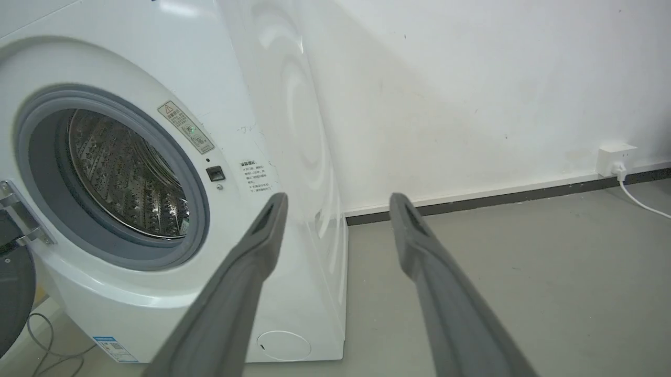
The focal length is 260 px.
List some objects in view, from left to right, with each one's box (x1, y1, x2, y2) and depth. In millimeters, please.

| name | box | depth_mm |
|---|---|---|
| white washing machine | [0, 0, 348, 362] | 358 |
| white wall socket | [596, 143, 637, 177] | 788 |
| white power plug | [597, 144, 671, 219] | 780 |
| white power cord | [612, 163, 671, 219] | 773 |

